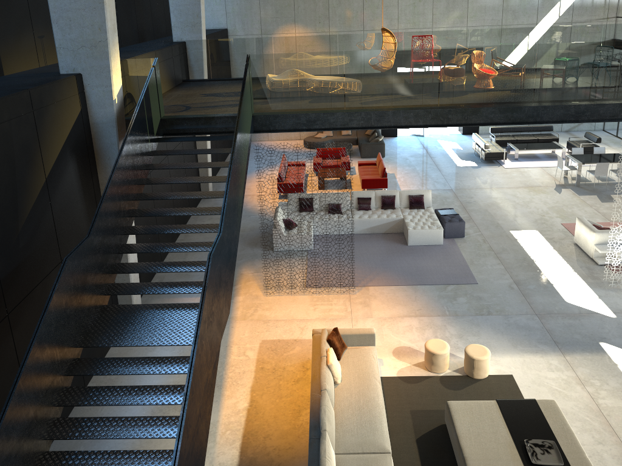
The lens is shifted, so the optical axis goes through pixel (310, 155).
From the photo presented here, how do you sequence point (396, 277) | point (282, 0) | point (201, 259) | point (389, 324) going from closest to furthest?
point (389, 324)
point (396, 277)
point (201, 259)
point (282, 0)

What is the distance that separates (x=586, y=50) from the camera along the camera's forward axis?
2031 centimetres

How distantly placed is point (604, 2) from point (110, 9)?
20.0 meters

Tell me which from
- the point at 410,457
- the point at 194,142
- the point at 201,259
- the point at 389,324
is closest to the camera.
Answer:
the point at 410,457

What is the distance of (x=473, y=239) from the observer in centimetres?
1323

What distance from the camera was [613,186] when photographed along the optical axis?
16.4m

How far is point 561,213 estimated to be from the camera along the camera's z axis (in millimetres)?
14521

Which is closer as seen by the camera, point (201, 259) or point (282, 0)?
point (201, 259)

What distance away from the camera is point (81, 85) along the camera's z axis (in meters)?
8.73

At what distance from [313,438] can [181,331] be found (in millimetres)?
2121

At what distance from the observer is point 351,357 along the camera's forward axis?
8467 mm

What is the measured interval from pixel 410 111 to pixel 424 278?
3831 millimetres

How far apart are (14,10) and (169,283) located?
18.3ft

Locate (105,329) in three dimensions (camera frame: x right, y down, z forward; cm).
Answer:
(-263, 224, 682)

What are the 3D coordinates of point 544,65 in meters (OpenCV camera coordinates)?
(5.51, -2.11, 12.58)

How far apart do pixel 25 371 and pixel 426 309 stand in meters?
7.19

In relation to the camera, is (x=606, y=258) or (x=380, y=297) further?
(x=606, y=258)

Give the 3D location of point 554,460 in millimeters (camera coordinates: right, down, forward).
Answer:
(2941, 3682, 6427)

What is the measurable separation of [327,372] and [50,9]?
705 centimetres

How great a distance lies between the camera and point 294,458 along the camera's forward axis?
23.4ft

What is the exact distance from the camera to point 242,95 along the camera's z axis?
29.6 ft

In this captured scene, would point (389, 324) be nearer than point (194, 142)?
Yes

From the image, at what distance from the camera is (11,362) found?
6.62 metres
